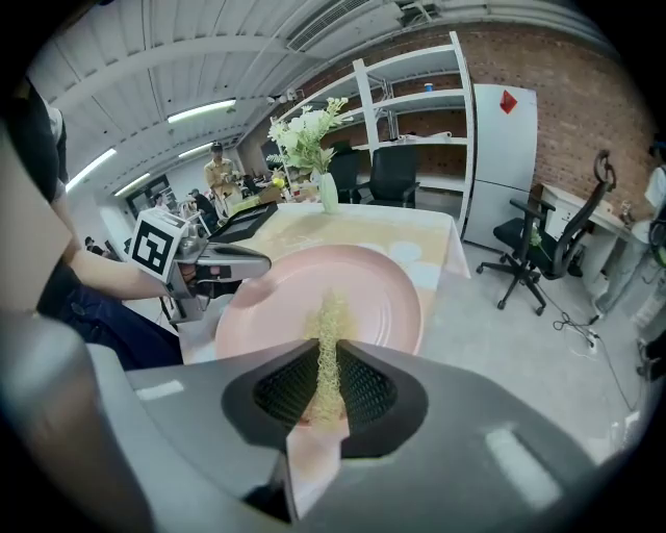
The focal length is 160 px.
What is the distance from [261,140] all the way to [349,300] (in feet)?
15.56

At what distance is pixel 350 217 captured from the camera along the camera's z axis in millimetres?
449

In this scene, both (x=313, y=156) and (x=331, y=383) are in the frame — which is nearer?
(x=331, y=383)

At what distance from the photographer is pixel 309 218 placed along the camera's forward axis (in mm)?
514

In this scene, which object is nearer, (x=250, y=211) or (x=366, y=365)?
(x=366, y=365)

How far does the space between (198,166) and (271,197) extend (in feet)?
14.78

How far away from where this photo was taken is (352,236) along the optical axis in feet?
1.17

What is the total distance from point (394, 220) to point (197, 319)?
0.46 meters

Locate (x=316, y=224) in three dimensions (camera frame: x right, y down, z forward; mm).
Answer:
(-35, -112, 457)

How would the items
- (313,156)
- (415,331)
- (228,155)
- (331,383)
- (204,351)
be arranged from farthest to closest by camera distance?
(228,155) → (313,156) → (204,351) → (415,331) → (331,383)

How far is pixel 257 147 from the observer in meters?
3.48

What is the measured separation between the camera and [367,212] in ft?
1.46

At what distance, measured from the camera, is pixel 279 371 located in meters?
0.06

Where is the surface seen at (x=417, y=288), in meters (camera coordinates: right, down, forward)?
(0.125, 0.038, 0.203)

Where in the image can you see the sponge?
(329, 332)

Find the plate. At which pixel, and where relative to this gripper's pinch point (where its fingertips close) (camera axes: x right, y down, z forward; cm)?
(355, 277), offset (4.7, -3.0, 13.1)

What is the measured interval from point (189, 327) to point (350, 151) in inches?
76.12

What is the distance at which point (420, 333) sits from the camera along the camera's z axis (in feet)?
0.40

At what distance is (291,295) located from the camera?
23.9 cm
